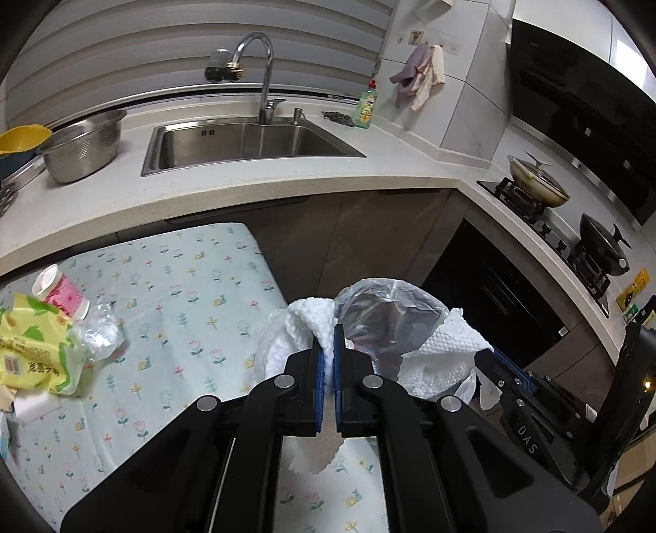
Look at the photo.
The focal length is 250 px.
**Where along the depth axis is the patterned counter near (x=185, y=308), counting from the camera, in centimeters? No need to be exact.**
The estimated depth of the patterned counter near (x=185, y=308) from the camera is 29 centimeters.

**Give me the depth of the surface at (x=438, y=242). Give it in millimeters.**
The distance between the lens and the surface at (x=438, y=242) is 971 millimeters.

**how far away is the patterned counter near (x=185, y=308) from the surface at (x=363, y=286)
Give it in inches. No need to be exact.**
The distance from the surface at (x=363, y=286) to the patterned counter near (x=185, y=308) is 10 inches.

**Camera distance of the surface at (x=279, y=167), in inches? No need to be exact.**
The camera sees the surface at (x=279, y=167) at a depth of 19 inches.

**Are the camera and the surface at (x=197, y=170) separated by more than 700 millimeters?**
no

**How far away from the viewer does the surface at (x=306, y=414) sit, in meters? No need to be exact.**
From the viewpoint of this photo, the surface at (x=306, y=414) is 0.07 meters away.

